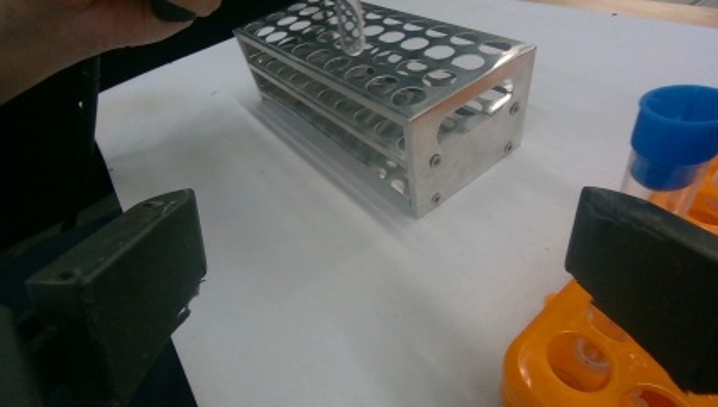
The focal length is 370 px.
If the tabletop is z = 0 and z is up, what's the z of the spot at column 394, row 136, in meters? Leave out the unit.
0.054
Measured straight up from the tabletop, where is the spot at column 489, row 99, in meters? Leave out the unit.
0.050
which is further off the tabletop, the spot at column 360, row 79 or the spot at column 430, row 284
spot at column 360, row 79
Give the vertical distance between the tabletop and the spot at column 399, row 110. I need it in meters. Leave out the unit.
0.073
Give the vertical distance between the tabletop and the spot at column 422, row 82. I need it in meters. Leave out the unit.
0.074
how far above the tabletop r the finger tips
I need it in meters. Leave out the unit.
0.093
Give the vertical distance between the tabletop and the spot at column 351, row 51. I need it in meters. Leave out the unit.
0.074
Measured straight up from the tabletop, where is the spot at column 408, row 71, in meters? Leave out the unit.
0.074
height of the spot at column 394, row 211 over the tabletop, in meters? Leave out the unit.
0.000
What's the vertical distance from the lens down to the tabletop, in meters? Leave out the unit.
0.178
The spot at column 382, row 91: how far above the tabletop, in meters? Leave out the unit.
0.073
